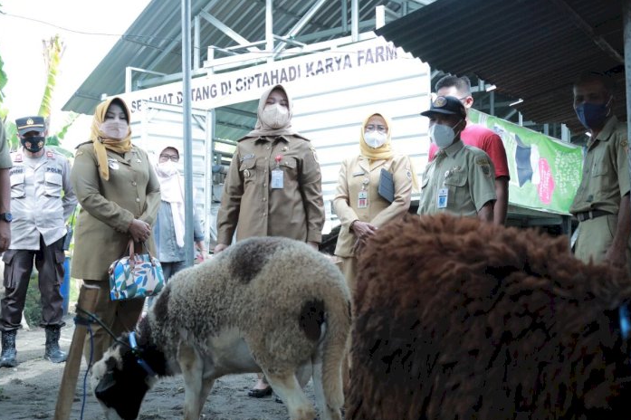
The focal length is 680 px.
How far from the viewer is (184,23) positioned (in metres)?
8.45

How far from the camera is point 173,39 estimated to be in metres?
15.5

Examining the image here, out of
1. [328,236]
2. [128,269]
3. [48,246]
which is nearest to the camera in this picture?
[128,269]

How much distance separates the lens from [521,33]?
493 cm

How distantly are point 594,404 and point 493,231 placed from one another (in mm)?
784

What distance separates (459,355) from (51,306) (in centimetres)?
576

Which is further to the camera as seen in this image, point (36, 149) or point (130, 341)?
point (36, 149)

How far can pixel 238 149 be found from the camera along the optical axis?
563 cm

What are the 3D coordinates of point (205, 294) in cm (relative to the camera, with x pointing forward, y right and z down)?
(395, -64, 49)

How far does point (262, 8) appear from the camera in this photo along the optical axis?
15.4 meters

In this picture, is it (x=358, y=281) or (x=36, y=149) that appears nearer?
(x=358, y=281)

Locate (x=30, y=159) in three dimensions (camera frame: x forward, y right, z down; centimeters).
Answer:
(748, -315, -55)

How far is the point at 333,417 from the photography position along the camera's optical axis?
3619 mm

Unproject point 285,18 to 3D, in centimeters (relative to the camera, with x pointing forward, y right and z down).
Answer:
(1533, -67, -431)

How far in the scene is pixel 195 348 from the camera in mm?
4071

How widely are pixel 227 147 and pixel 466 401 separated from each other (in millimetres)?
15555

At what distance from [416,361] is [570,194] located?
1081 centimetres

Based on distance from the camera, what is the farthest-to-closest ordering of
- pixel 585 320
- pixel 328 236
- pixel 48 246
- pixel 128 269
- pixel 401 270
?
pixel 328 236 > pixel 48 246 > pixel 128 269 > pixel 401 270 > pixel 585 320

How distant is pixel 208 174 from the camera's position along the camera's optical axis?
506 inches

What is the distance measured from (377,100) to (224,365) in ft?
24.5

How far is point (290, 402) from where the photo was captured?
12.0 feet

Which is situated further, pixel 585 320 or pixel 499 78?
pixel 499 78

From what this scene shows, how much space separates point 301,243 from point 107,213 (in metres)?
1.99
